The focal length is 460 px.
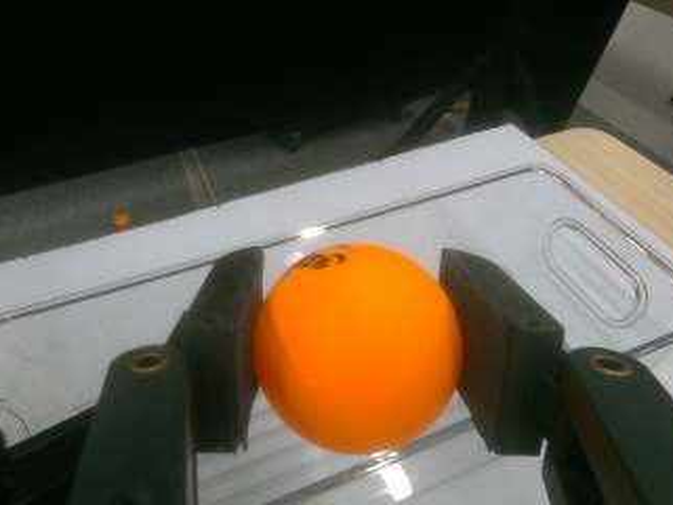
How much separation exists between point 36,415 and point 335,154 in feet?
4.36

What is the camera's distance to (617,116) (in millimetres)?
1689

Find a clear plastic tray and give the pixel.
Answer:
(600, 276)

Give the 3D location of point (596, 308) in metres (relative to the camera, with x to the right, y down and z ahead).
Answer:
(0.126, 0.027, 0.230)

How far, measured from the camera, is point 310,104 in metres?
1.22

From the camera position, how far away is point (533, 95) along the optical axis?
1260 millimetres

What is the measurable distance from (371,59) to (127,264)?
3.465 feet

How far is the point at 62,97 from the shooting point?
0.95 metres

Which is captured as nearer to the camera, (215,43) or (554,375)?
(554,375)

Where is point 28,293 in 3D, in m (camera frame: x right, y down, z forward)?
(-0.179, 0.024, 0.254)

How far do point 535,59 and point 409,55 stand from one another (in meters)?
0.32

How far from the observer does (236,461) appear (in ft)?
0.64

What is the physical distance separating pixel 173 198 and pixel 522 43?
101.6 cm

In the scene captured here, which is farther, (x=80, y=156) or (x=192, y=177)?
(x=192, y=177)

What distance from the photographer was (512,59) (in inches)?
48.59

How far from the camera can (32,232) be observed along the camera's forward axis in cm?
116.4

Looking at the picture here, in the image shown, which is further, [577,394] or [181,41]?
[181,41]

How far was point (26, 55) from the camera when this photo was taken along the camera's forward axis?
0.87m
